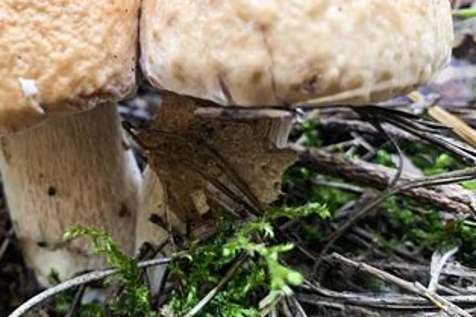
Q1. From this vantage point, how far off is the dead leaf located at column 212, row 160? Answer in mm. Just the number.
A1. 232

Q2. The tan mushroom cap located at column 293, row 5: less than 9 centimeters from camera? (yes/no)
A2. No.

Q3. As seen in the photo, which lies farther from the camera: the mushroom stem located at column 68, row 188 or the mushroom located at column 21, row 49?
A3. mushroom stem

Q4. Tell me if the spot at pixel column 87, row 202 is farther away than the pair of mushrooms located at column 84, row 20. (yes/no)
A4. Yes.

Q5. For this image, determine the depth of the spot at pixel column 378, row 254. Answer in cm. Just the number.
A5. 24.6

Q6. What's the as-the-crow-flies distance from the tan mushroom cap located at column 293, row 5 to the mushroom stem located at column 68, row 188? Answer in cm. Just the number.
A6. 9.4

